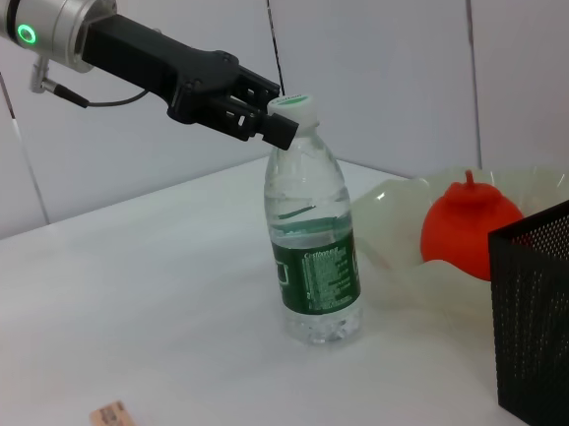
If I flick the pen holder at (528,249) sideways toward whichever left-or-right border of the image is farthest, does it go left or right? left
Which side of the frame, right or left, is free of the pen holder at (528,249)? left
